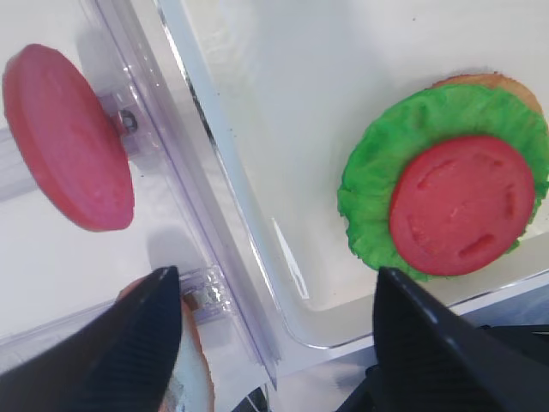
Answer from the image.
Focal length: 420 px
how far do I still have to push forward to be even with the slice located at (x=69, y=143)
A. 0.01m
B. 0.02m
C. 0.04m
C. 0.04m

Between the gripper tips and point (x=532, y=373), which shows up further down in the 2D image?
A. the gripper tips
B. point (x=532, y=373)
B. point (x=532, y=373)

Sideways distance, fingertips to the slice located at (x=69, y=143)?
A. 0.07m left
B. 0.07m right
A. 0.07m left

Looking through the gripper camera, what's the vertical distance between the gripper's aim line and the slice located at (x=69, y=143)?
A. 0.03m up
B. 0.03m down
A. 0.03m up

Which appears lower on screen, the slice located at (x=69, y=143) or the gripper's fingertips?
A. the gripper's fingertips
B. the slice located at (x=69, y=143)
A. the gripper's fingertips

